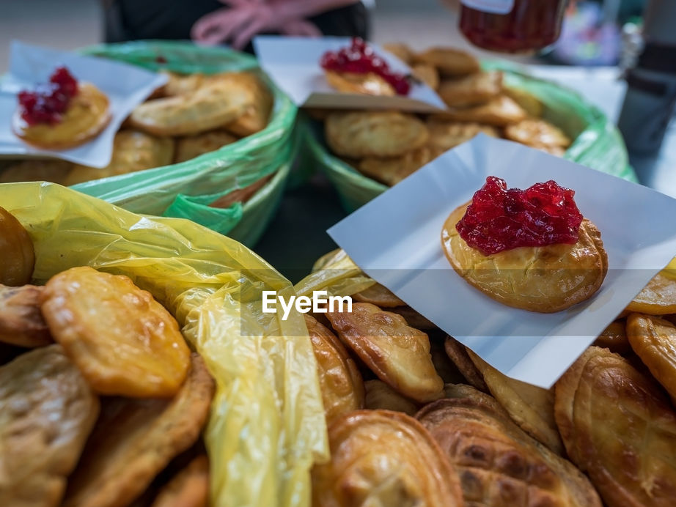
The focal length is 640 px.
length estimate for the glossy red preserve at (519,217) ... 5 cm
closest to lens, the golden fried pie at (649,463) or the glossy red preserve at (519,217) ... the golden fried pie
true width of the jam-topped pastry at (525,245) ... 7 cm
